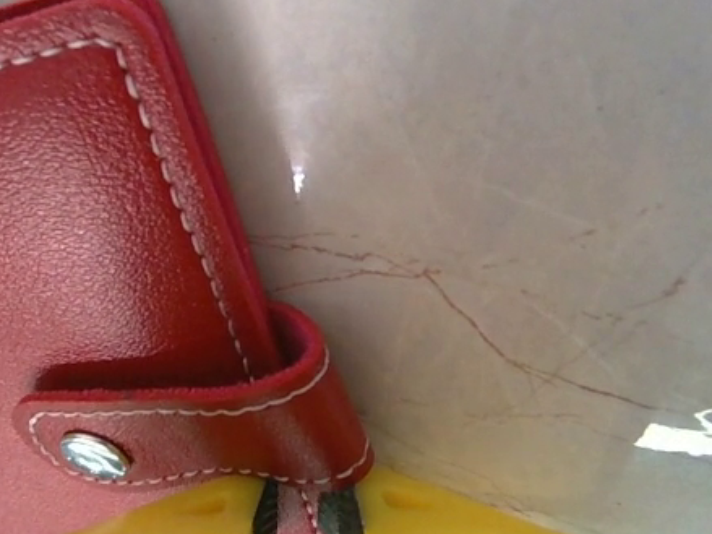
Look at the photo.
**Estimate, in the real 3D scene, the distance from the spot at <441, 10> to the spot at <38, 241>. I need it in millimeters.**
50 millimeters

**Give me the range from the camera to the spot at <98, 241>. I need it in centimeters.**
6.9 centimeters

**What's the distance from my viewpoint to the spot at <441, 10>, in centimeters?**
5.5 centimeters

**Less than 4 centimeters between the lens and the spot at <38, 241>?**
no

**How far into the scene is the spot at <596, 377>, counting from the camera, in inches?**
2.8 inches

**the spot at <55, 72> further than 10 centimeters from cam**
no

